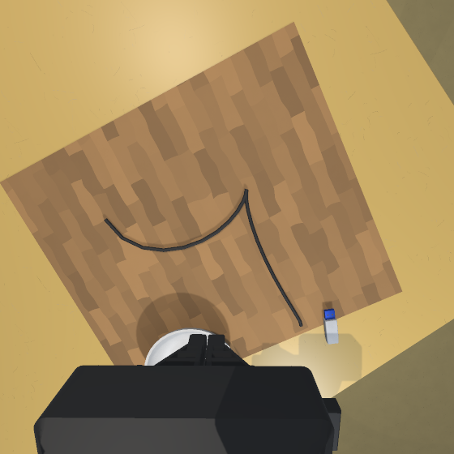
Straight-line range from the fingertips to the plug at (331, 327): 261 mm.
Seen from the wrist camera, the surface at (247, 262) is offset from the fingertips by 33 mm right.
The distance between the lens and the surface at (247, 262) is 349 mm.
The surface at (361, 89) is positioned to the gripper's right.
